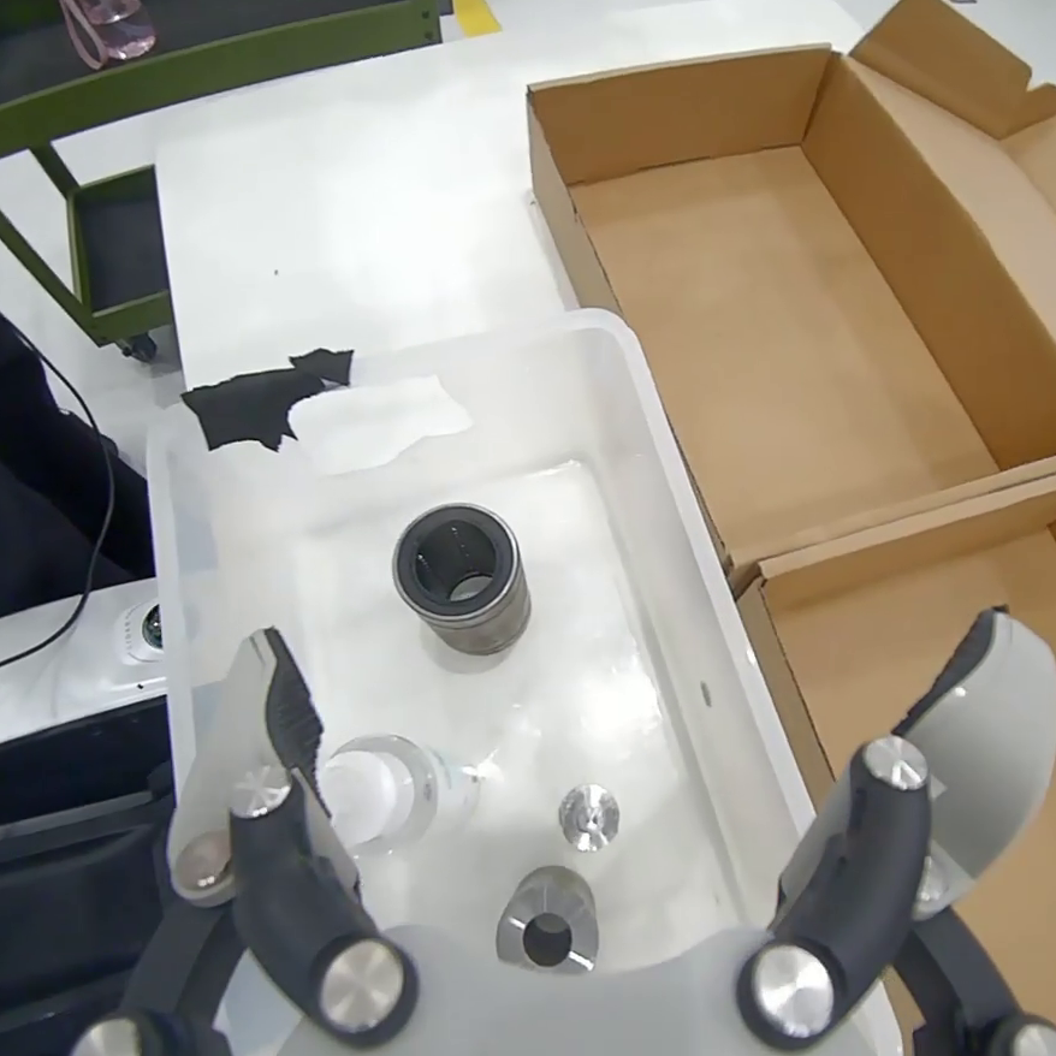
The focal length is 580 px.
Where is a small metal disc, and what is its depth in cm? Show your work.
Position in the image: (588, 817)
Edge pixels: (589, 784), (589, 852)
Size in pixels = 852 − 784 = 68 px
Real size ≈ 3.0 cm
Depth = focal length × real size ÷ size in pixels = 580 × 3.0 ÷ 68 = 25.6 cm
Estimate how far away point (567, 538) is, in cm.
30.9
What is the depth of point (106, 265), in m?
0.951
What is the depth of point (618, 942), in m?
0.254
